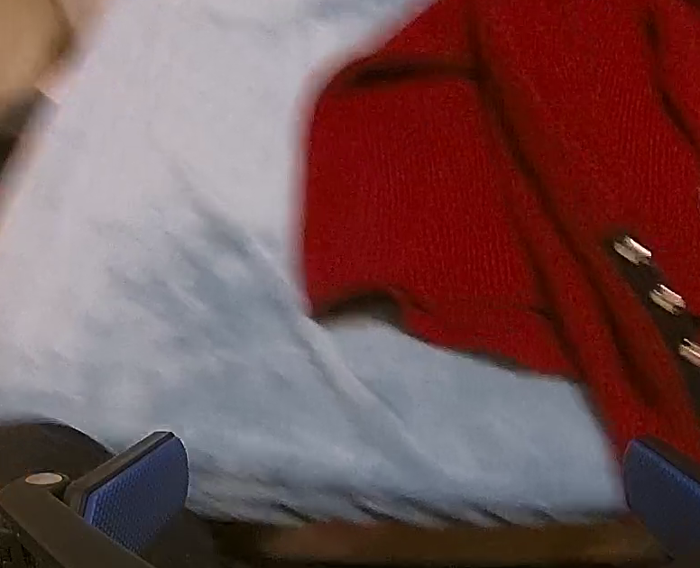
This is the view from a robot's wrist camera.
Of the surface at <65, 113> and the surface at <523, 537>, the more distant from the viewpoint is the surface at <65, 113>.
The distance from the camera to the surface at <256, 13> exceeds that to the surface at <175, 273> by 7 inches.
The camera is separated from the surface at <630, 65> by 21 inches.
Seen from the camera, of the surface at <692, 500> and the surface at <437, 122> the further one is the surface at <437, 122>.
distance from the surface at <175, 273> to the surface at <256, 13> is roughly 13 inches
